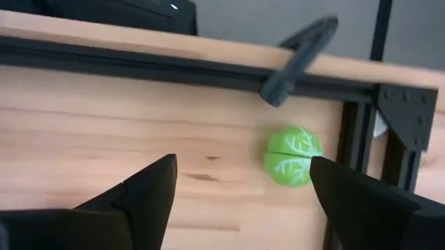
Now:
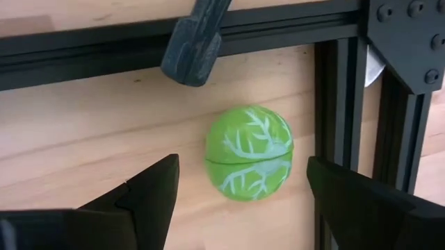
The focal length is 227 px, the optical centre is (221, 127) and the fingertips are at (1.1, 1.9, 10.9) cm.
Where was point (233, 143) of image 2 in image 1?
[289, 141]
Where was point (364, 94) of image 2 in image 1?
[373, 143]
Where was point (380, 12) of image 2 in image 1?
[386, 92]
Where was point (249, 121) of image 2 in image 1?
[301, 132]
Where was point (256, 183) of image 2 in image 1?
[298, 169]
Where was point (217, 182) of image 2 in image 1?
[273, 164]
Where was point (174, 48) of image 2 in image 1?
[271, 83]
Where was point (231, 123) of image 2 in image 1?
[291, 131]
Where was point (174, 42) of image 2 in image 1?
[272, 80]
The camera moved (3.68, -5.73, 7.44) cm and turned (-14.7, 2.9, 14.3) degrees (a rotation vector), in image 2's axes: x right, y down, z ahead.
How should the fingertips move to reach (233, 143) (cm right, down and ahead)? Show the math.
Match in image 1: (289, 141)
Lens distortion: small
With the camera's turn undone = (289, 141) rotated by (14.7, -2.9, -14.3) degrees = (272, 67)
Parallax in y = 67 - 143 = -76 px
Pixels from centre = 67 - 127 = -60 px
Depth = (focal length * move down - pixels from centre * move ahead) / parallax = (227 * (-5.73) - (-60) * 7.44) / (-76) = (-1300.71 - (-446.4)) / (-76) = -854.31 / (-76) = 11.2 cm
Right of the camera = (x - centre x) * depth / focal length = (233 - 221) * 11.2 / 227 = 0.6 cm
Down from the camera = (y - centre y) * depth / focal length = (143 - 127) * 11.2 / 227 = 0.8 cm
Offset = (right, down, depth) - fingertips = (0.6, 0.8, 11.2) - (1.1, 1.9, 10.9) = (-0.5, -1.1, 0.3) cm
Would the fingertips close on that exact spot? maybe
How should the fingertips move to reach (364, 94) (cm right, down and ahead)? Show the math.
Match in image 1: (373, 143)
Lens distortion: small
With the camera's turn undone = (373, 143) rotated by (14.7, -2.9, -14.3) degrees = (354, 48)
Parallax in y = 48 - 94 = -46 px
Pixels from centre = 48 - 127 = -79 px
Depth = (focal length * move down - pixels from centre * move ahead) / parallax = (227 * (-5.73) - (-79) * 7.44) / (-46) = (-1300.71 - (-587.76)) / (-46) = -712.95 / (-46) = 15.5 cm
Right of the camera = (x - centre x) * depth / focal length = (364 - 221) * 15.5 / 227 = 9.8 cm
Down from the camera = (y - centre y) * depth / focal length = (94 - 127) * 15.5 / 227 = -2.3 cm
Offset = (right, down, depth) - fingertips = (9.8, -2.3, 15.5) - (1.1, 1.9, 10.9) = (8.7, -4.2, 4.6) cm
Would the fingertips close on that exact spot? no
